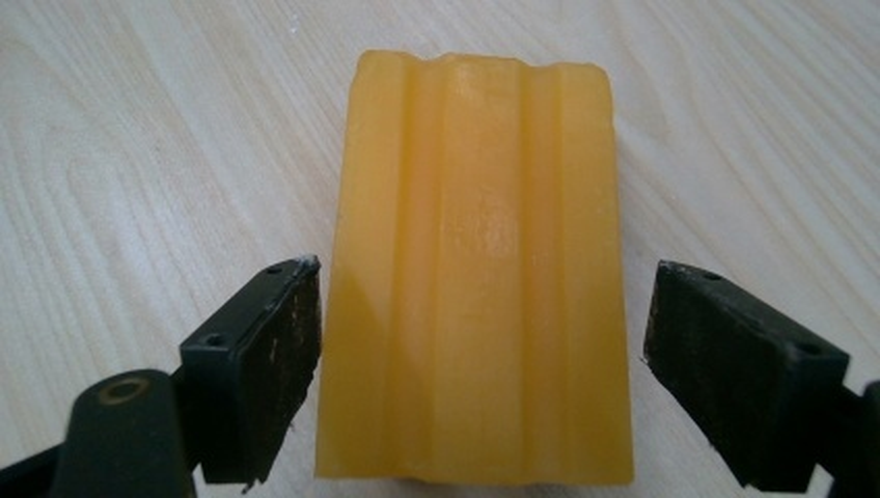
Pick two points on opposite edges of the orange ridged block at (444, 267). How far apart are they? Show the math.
Real size: about 7.1 cm
Edge pixels: (332, 262), (622, 277)
Apparent size = sqrt((622 - 332)^2 + (277 - 262)^2) = 290 px
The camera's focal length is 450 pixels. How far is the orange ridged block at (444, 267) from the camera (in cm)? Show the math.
Depth = focal length * real size / apparent size = 450 * 7.1 / 290 = 11.0 cm
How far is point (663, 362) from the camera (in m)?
0.09
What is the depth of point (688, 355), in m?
0.08
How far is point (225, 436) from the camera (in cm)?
6.6
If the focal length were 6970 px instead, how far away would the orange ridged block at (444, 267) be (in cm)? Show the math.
Depth = focal length * real size / apparent size = 6970 * 7.1 / 290 = 170.6 cm
